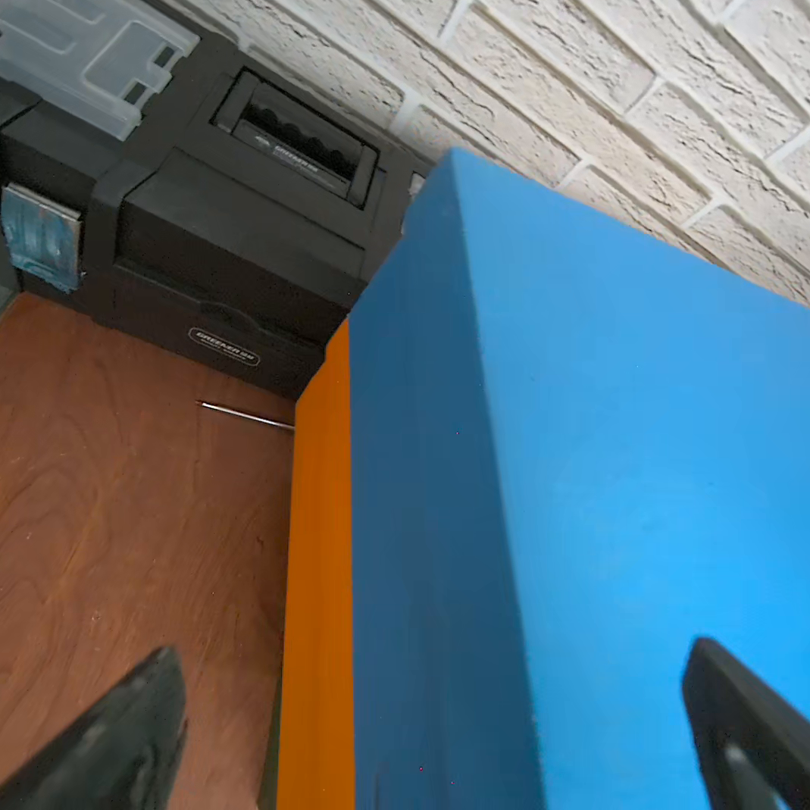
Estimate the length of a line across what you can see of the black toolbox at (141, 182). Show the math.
Physical size ≈ 24.2 cm
Edge pixels: (67, 305), (229, 40)
Size in the image = sqrt((229 - 67)^2 + (305 - 40)^2) = 311 px
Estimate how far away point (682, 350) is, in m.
0.216
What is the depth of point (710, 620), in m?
0.162
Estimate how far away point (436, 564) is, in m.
0.168
